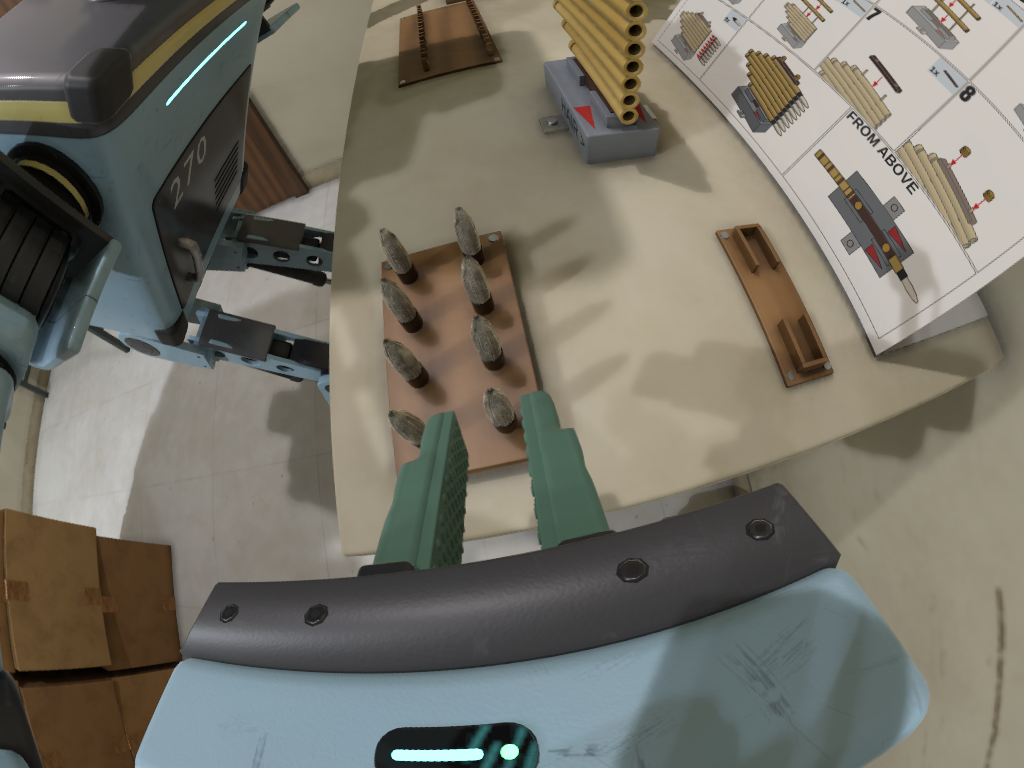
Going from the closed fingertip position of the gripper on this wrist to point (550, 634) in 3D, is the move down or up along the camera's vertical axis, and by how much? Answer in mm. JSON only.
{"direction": "down", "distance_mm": 17}

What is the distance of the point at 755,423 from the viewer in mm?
217

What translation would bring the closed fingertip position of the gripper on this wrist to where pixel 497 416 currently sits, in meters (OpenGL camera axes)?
(0.000, 0.000, -0.039)

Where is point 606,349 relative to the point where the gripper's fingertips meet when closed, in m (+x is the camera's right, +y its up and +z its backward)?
(0.062, 0.035, -0.092)

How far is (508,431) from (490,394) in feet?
0.144

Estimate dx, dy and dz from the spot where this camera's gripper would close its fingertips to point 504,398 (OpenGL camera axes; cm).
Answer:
(0.3, 0.9, -3.3)

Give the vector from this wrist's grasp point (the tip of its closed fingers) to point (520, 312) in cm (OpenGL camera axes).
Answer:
(1.2, 5.9, -10.8)

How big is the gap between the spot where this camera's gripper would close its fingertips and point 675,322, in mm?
151

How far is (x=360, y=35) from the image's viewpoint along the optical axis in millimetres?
985

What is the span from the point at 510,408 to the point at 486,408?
1.4cm

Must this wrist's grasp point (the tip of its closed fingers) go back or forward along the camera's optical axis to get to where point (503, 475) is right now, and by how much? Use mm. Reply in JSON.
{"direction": "forward", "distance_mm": 74}

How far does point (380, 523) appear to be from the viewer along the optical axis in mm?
225

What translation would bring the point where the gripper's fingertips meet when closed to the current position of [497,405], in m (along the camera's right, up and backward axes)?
(0.000, 0.006, -0.030)

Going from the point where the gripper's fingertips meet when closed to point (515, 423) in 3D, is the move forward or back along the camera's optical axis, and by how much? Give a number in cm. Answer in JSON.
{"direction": "forward", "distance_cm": 6.1}

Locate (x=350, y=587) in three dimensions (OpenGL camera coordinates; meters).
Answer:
(-0.027, -0.034, -0.062)

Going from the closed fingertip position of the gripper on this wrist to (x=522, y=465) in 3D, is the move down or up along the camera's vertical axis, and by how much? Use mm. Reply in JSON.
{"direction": "down", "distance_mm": 29}

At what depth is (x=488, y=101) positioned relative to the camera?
350 millimetres

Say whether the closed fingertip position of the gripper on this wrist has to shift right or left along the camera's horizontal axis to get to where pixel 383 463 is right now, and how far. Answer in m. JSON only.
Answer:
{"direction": "left", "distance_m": 0.068}

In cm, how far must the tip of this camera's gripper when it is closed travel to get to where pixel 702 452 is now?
13.0
